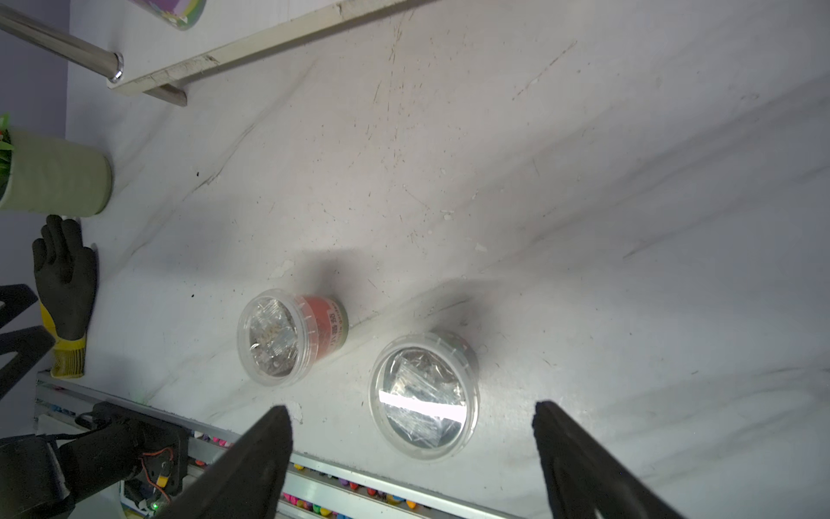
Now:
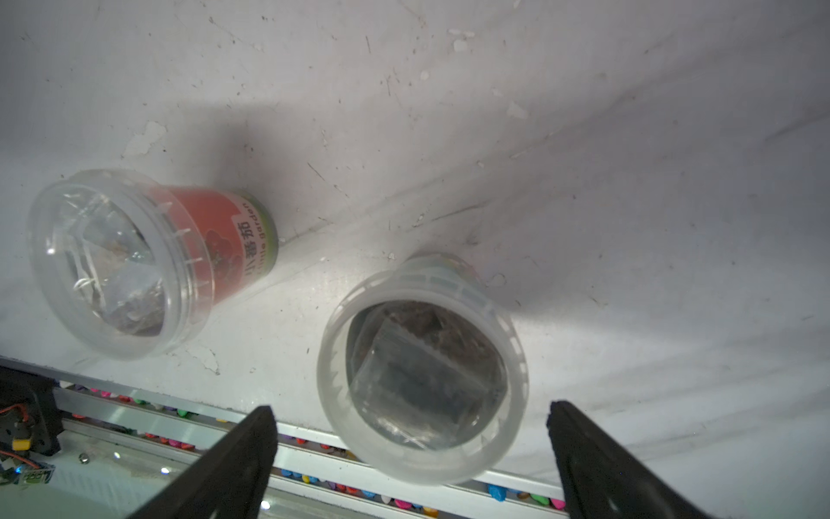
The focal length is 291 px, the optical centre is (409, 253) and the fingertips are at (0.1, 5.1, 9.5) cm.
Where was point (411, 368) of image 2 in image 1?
[417, 389]
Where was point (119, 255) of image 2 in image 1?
[276, 330]
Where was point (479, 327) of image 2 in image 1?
[448, 363]
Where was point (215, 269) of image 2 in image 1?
[319, 338]
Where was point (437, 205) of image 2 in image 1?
[441, 301]
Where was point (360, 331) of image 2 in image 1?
[390, 369]
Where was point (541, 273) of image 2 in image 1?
[509, 343]
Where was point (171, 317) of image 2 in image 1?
[297, 363]
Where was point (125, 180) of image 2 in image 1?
[285, 292]
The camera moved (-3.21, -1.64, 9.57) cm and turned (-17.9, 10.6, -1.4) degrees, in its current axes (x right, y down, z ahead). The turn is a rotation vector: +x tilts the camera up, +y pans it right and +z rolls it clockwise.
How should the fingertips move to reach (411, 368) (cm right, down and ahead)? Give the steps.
In image 1: (417, 389)
Lens distortion: small, but non-square pixels can throw off triangulation
Depth by eye: about 9.7 cm
Right of the camera: about 0.1 cm
Down from the camera: about 3.6 cm
Offset = (right, down, depth) - fingertips = (0.1, 3.6, 9.7) - (0.1, 5.1, 9.5) = (0.0, -1.5, 0.2) cm
If I closed now, would that point be between the fingertips? maybe
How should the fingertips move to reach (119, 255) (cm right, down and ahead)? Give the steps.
In image 1: (276, 330)
Lens distortion: small
With the camera's turn undone = (276, 330) rotated by (17.9, -10.6, 1.4) degrees = (209, 236)
Parallax in x = 209 - 119 = 90 px
Pixels from centre = 209 - 409 = -200 px
Depth = (focal length * move right - pixels from centre * move ahead) / parallax = (291 * (-3.21) - (-200) * 9.57) / 90 = (-934.11 - (-1914)) / 90 = 979.89 / 90 = 10.9 cm
Right of the camera = (x - centre x) * depth / focal length = (119 - 409) * 10.9 / 291 = -10.9 cm
Down from the camera = (y - centre y) * depth / focal length = (255 - 253) * 10.9 / 291 = 0.1 cm
Offset = (right, down, depth) - fingertips = (-10.9, 0.1, 10.9) - (0.1, 5.1, 9.5) = (-11.0, -5.0, 1.4) cm
If I closed now, would that point be between the fingertips? no
